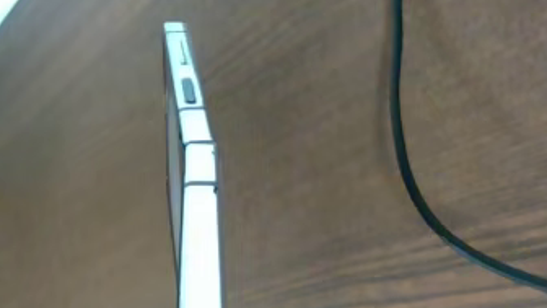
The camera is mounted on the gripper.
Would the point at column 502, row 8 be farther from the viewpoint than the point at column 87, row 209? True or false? false
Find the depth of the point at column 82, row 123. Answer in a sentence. The point at column 82, row 123 is at a depth of 47.3 cm.
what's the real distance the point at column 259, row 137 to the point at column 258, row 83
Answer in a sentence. Between the point at column 259, row 137 and the point at column 258, row 83, the distance is 3.4 cm.
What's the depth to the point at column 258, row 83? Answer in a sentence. The point at column 258, row 83 lies at roughly 33.4 cm from the camera.
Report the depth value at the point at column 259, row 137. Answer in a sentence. The point at column 259, row 137 is at a depth of 32.8 cm.
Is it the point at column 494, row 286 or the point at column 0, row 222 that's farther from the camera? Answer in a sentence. Between the point at column 494, row 286 and the point at column 0, row 222, the one lying at greater depth is the point at column 0, row 222.
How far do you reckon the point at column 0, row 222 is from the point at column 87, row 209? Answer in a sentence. In the real scene, the point at column 0, row 222 and the point at column 87, row 209 are separated by 19.5 cm, point to point.
